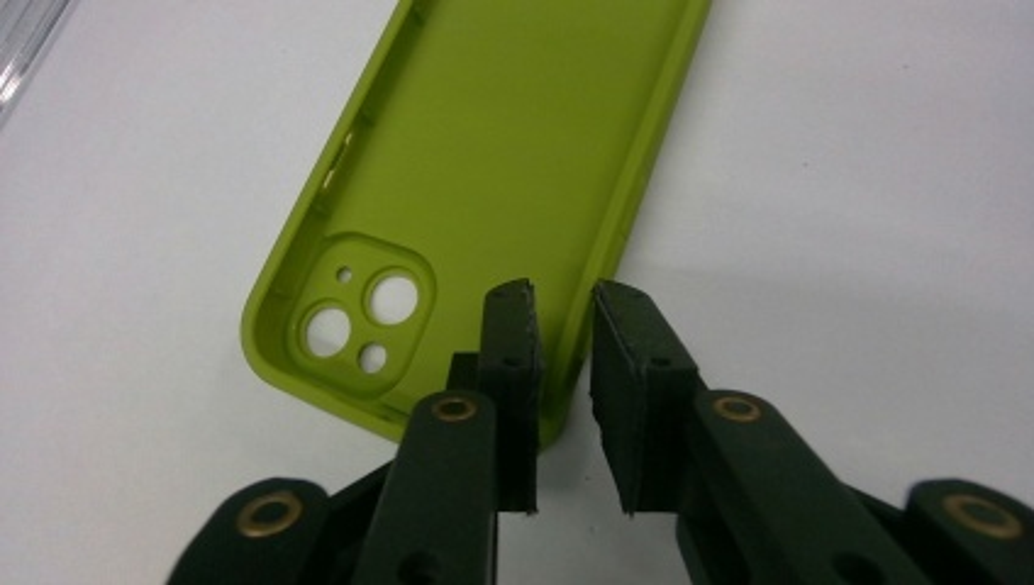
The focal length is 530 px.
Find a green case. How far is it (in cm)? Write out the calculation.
Pixel: (476, 188)
Opposite edges: (327, 142), (624, 246)
Size in pixels = sqrt((624 - 327)^2 + (246 - 142)^2) = 315 px
True size ≈ 7.8 cm
Distance = focal length * true size / size in pixels = 530 * 7.8 / 315 = 13.1 cm
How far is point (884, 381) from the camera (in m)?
0.105
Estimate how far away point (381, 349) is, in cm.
12.8
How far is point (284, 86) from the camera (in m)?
0.156
